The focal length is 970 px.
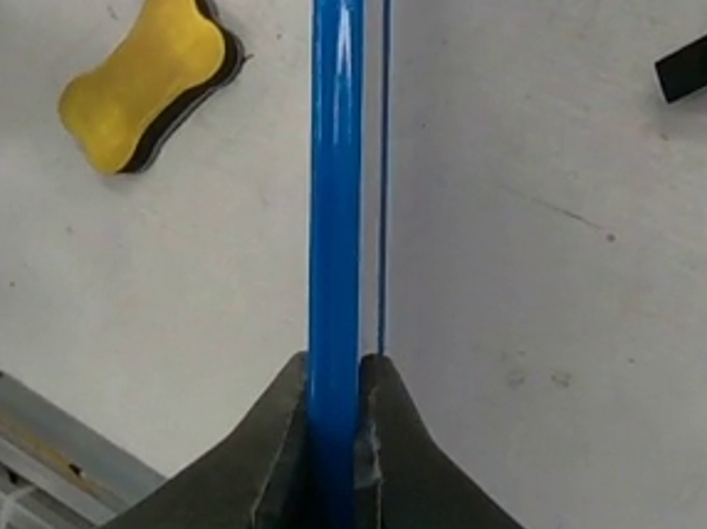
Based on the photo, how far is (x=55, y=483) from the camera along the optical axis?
0.406 metres

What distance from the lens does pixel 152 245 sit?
1.235ft

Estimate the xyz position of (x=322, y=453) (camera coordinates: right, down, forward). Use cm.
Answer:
(-0.3, 2.2, 11.0)

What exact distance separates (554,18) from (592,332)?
101 mm

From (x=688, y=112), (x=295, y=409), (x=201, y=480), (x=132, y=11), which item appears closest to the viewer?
(x=201, y=480)

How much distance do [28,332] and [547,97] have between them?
0.763 feet

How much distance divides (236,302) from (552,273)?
11.9 cm

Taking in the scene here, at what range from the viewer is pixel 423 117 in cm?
32.9

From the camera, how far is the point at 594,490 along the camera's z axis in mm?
309

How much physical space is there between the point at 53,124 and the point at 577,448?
240 millimetres

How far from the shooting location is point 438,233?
328 mm

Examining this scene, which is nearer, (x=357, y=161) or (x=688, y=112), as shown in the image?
(x=357, y=161)

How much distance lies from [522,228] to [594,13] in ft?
0.235

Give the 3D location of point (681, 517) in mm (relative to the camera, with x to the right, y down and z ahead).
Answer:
(102, 79, 298)

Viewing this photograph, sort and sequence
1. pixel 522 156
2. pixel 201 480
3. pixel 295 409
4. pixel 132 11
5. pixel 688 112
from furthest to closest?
pixel 132 11 → pixel 522 156 → pixel 688 112 → pixel 295 409 → pixel 201 480

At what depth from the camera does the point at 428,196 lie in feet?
1.079

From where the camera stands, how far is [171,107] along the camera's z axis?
353 millimetres

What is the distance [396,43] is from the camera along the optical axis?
0.331 m

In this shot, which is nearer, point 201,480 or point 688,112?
point 201,480

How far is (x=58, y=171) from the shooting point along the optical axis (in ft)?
1.292

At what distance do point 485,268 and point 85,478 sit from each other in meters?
0.192

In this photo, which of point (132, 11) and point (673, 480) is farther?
point (132, 11)

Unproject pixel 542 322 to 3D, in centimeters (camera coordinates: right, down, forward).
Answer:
(6.2, 1.9, 31.4)
